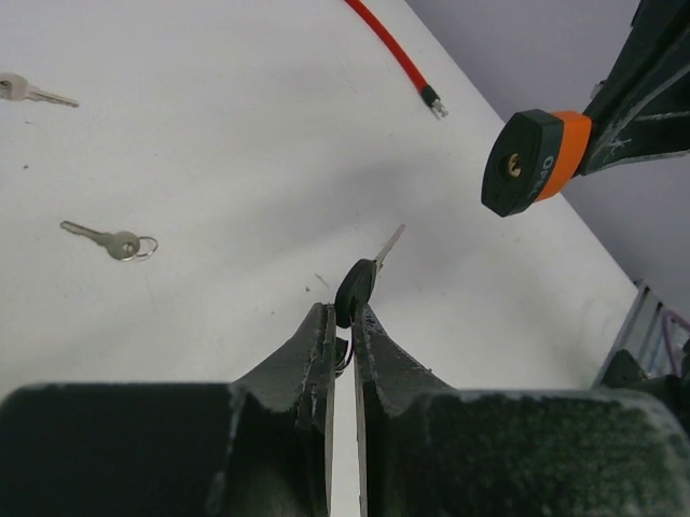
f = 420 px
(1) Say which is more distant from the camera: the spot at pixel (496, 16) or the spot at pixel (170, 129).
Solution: The spot at pixel (496, 16).
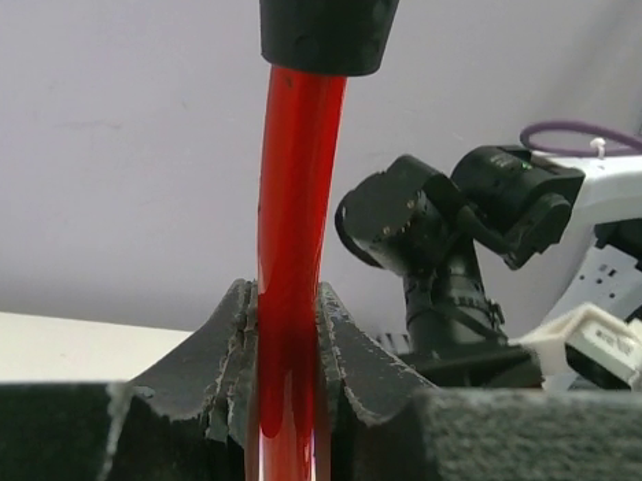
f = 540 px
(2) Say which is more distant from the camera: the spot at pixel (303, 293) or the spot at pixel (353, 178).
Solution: The spot at pixel (353, 178).
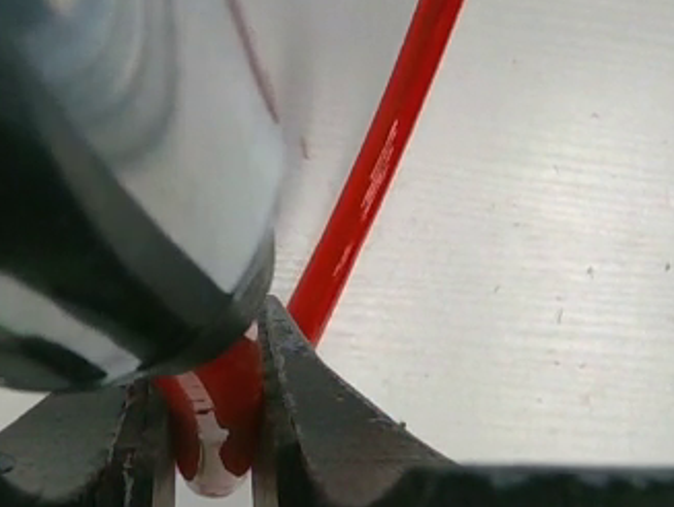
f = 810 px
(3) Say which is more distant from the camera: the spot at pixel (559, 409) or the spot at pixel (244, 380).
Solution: The spot at pixel (559, 409).
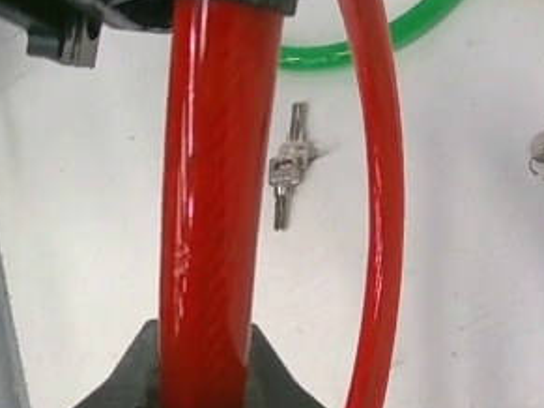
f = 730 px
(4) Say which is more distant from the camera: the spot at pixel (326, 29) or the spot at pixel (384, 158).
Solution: The spot at pixel (326, 29).
